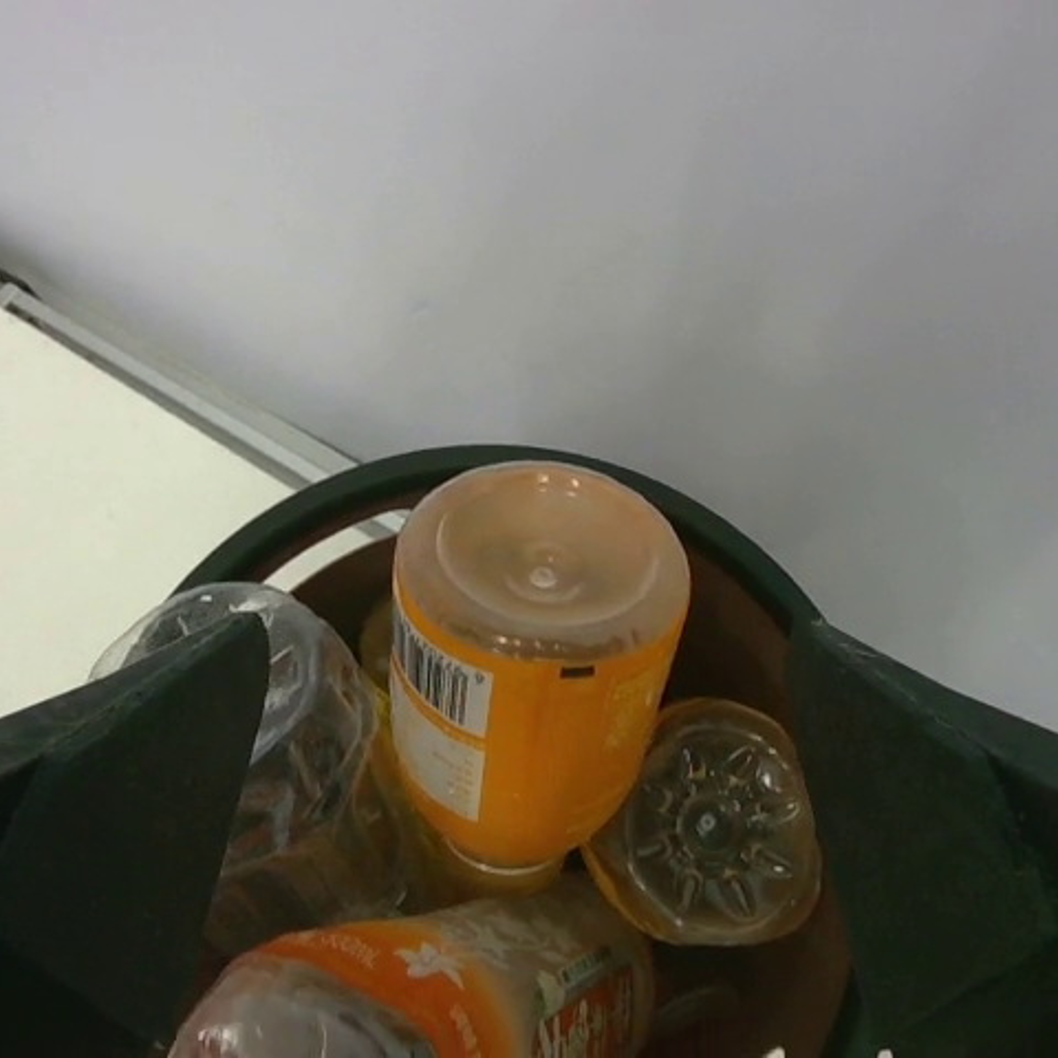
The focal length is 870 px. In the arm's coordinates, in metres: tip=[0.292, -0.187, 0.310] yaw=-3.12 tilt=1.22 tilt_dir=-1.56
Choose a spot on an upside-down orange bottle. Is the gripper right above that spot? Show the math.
Upside-down orange bottle: at (536, 662)
Where the gripper would land: (524, 649)
Error right in the picture ≈ 0.002 m
Error up in the picture ≈ -0.002 m
Picture right, in the arm's axes = (cos(yaw), sin(yaw)) = (cos(-3.12), sin(-3.12)) = (-1.000, -0.022)
Picture up, in the arm's axes = (-sin(yaw), cos(yaw)) = (0.022, -1.000)
Move = error right × picture right + error up × picture up = 0.002 × (-1.000, -0.022) + (-0.002) × (0.022, -1.000) = (-0.002, 0.002) m
New position = tip + move = (0.292, -0.187) + (-0.002, 0.002) = (0.290, -0.185) m
Length of the move = √((-0.002)² + 0.002²) = 0.003 m
Lined up (within 0.02 m)? 0.003 < 0.02, so yes
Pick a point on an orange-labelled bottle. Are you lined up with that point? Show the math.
Orange-labelled bottle: at (448, 990)
Where the gripper would land: (524, 649)
Error right in the picture ≈ -0.014 m
Error up in the picture ≈ -0.061 m
Picture right, in the arm's axes = (cos(yaw), sin(yaw)) = (cos(-3.12), sin(-3.12)) = (-1.000, -0.022)
Picture up, in the arm's axes = (-sin(yaw), cos(yaw)) = (0.022, -1.000)
Move = error right × picture right + error up × picture up = -0.014 × (-1.000, -0.022) + (-0.061) × (0.022, -1.000) = (0.013, 0.061) m
New position = tip + move = (0.292, -0.187) + (0.013, 0.061) = (0.305, -0.126) m
Length of the move = √(0.013² + 0.061²) = 0.062 m
Lined up (within 0.02 m)? 0.062 ≥ 0.02, so no
